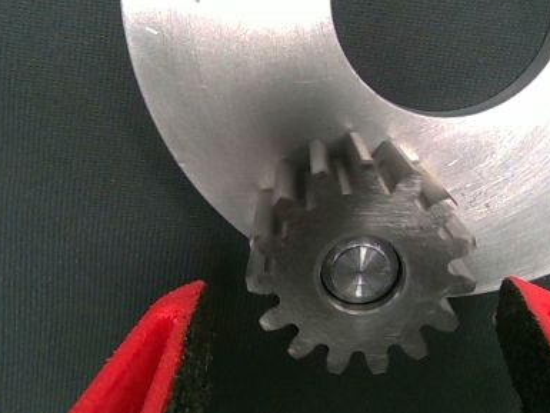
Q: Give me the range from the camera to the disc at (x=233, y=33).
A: Approx. 112mm
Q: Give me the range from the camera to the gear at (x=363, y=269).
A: Approx. 99mm
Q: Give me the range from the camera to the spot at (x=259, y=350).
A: Approx. 144mm
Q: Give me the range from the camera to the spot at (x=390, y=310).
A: Approx. 101mm
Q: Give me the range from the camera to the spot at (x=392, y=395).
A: Approx. 147mm
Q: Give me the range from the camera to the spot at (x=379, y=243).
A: Approx. 97mm
